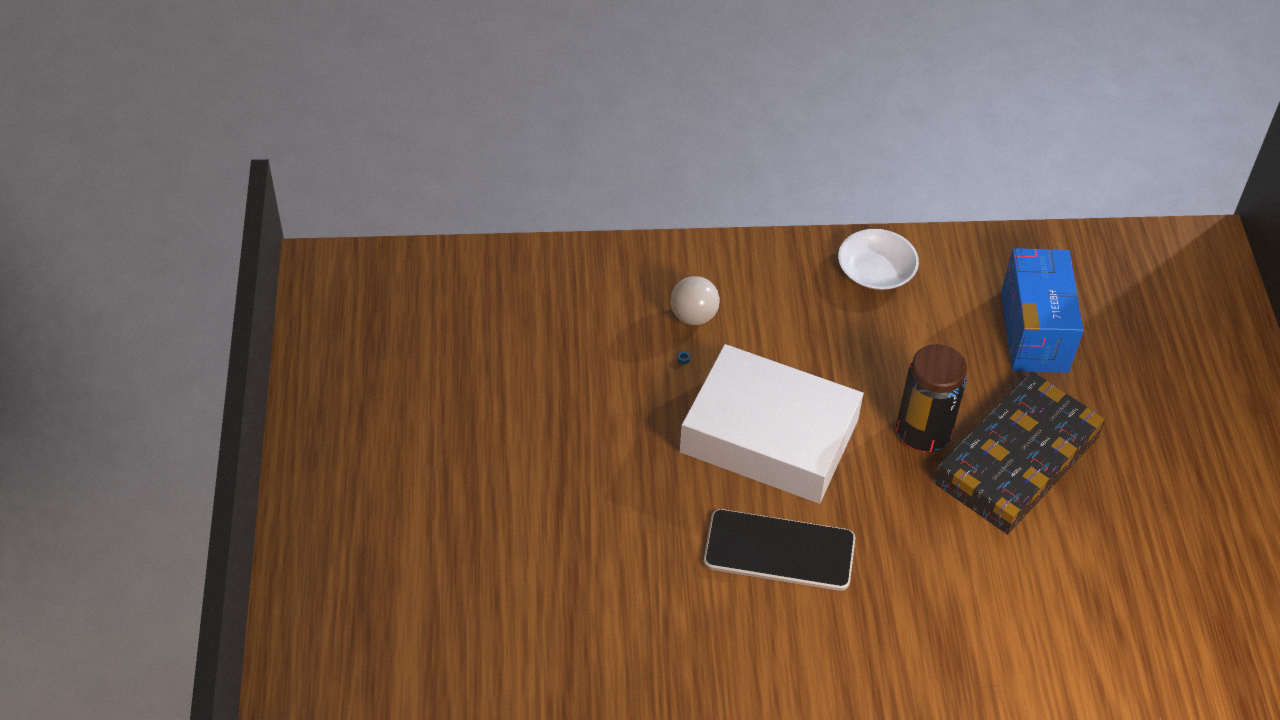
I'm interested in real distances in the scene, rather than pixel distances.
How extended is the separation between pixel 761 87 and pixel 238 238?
1.072m

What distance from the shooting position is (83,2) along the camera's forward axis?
147.36 inches

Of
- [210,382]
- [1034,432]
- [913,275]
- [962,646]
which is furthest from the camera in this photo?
[210,382]

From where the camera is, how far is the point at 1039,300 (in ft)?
6.729

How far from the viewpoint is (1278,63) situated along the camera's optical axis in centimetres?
370.9

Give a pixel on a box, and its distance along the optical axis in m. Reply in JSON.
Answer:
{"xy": [1041, 310], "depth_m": 2.042}

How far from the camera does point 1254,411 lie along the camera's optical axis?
81.02 inches

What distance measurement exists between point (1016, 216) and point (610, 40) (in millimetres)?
904

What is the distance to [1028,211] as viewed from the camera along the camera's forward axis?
3.434 meters

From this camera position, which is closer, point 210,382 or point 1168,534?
point 1168,534

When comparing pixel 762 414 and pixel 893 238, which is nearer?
pixel 762 414

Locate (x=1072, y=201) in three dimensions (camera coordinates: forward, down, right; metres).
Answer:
(3.453, -0.301, 0.822)

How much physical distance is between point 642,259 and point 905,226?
1.075ft

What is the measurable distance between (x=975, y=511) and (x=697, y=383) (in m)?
0.343

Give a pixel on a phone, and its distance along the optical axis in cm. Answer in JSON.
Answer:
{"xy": [780, 549], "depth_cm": 191.9}

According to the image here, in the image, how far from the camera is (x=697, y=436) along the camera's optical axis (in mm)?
1967

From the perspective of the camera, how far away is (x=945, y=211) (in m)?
3.430

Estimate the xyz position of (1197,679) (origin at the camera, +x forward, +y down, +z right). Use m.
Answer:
(1.843, 0.324, 0.566)

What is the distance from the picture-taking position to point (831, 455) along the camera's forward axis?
6.372 feet
